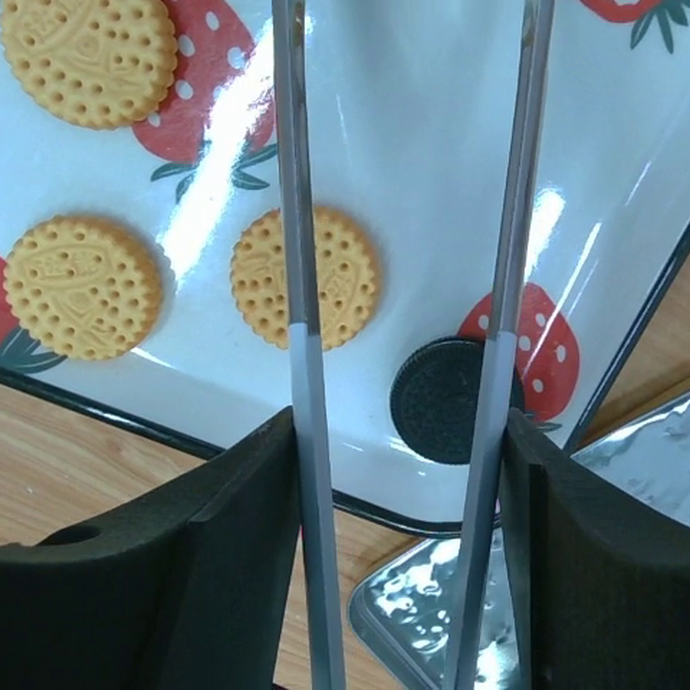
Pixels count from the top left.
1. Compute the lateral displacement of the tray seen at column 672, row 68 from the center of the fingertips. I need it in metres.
0.080 m to the right
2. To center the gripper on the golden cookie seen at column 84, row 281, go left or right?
left
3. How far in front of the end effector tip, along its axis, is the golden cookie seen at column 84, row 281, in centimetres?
roughly 6.0 cm
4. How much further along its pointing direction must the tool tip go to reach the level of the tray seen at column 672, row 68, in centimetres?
roughly 10.3 cm
